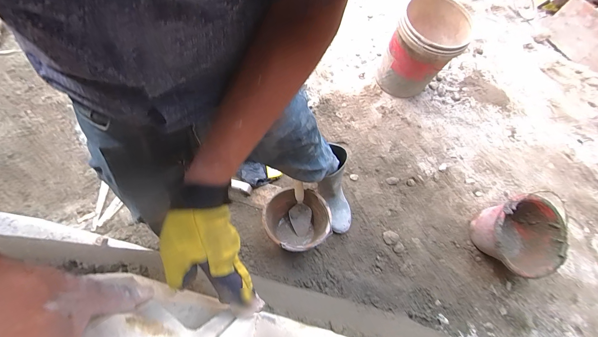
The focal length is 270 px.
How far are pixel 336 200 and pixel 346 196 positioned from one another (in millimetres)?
80

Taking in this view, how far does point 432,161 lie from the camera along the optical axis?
1.30 metres

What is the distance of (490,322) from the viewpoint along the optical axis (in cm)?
101.8

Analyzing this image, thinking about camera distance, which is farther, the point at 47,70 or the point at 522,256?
the point at 522,256

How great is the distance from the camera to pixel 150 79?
9.81 inches

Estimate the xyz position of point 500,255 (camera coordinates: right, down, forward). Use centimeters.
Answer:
(72.5, 31.4, 97.2)

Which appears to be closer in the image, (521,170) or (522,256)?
(522,256)

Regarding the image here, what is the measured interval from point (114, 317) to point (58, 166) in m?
1.38

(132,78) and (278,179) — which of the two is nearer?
(132,78)

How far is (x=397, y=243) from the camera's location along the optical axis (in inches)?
43.96

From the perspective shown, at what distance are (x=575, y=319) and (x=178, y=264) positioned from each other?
4.858 ft

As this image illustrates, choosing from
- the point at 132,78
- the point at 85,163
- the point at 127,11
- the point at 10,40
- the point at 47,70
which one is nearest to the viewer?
the point at 127,11

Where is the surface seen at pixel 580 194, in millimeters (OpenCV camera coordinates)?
(1323, 122, 1265)

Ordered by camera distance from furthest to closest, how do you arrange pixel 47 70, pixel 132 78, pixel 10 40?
pixel 10 40 > pixel 47 70 > pixel 132 78

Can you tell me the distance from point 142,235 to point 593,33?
96.25 inches

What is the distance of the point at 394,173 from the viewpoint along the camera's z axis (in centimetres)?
126.8

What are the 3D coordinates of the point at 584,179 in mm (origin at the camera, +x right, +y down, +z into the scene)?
(1355, 52, 1278)

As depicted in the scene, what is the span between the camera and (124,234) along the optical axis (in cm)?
108.4

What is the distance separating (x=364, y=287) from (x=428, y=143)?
0.76 m

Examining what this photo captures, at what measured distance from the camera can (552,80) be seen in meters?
1.48

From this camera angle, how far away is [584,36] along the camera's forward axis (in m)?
1.50

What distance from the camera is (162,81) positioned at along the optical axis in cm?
25.5

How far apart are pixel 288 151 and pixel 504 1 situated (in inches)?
88.90
